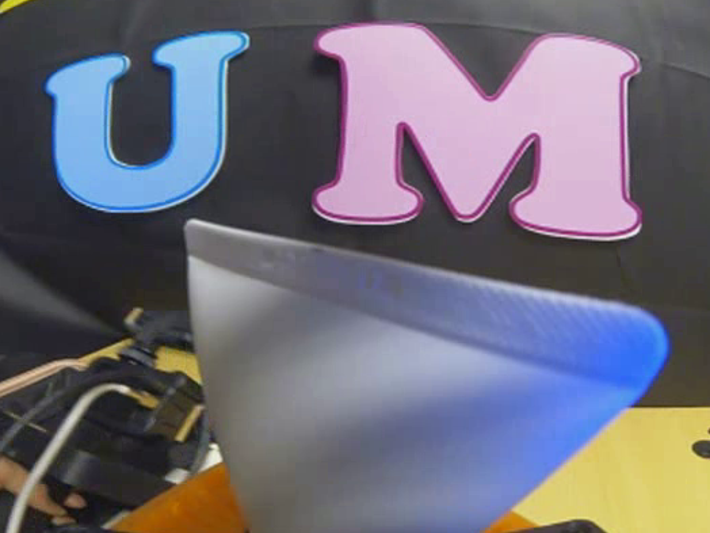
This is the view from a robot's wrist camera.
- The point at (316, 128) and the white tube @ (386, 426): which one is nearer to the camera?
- the white tube @ (386, 426)
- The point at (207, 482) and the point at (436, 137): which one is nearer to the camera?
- the point at (207, 482)
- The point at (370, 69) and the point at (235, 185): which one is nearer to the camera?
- the point at (370, 69)
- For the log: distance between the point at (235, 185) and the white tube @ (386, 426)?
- 51.8cm
